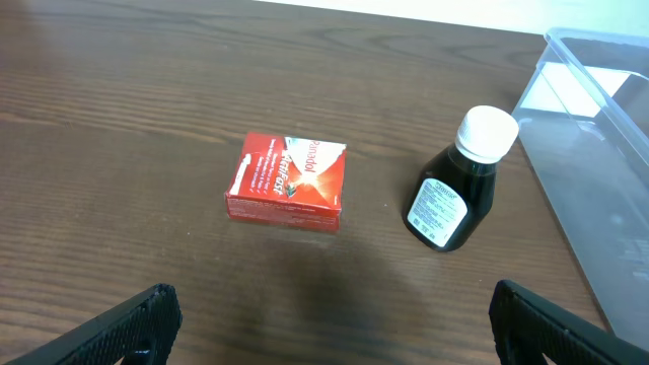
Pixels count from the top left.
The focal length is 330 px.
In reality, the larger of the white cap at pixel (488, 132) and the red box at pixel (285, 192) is the red box.
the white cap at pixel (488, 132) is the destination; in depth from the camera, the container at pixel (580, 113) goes closer
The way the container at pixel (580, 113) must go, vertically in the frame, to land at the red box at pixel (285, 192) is down.
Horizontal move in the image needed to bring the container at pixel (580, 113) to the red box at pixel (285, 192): left.
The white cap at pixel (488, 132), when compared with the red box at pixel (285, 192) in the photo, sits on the right.
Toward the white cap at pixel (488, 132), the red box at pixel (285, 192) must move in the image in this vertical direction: up.
